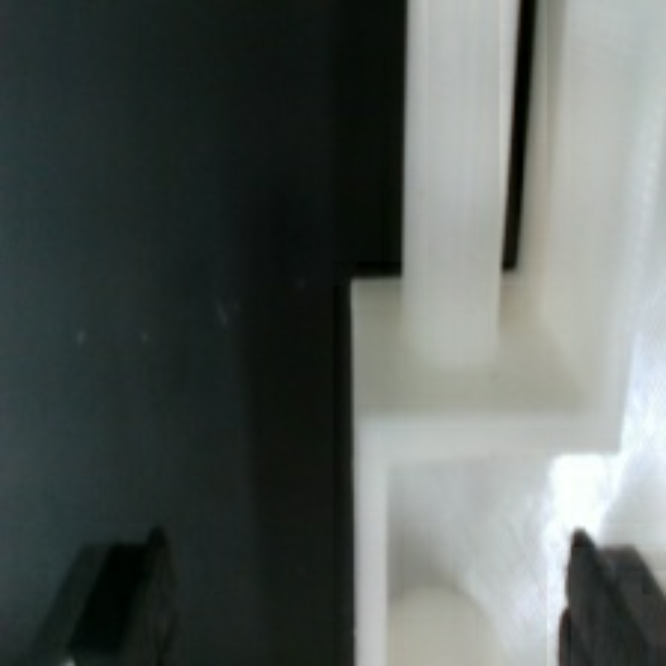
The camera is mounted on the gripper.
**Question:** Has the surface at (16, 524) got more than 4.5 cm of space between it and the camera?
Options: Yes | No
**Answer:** Yes

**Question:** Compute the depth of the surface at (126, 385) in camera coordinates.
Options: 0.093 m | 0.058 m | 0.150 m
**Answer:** 0.093 m

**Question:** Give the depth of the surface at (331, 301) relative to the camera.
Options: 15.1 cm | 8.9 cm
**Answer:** 8.9 cm

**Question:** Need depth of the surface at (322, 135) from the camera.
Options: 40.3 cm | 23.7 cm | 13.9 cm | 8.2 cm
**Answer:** 8.2 cm

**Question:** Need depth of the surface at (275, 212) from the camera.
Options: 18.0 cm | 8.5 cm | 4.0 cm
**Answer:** 8.5 cm

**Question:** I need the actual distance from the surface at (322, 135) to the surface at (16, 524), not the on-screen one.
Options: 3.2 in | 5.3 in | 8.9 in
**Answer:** 3.2 in

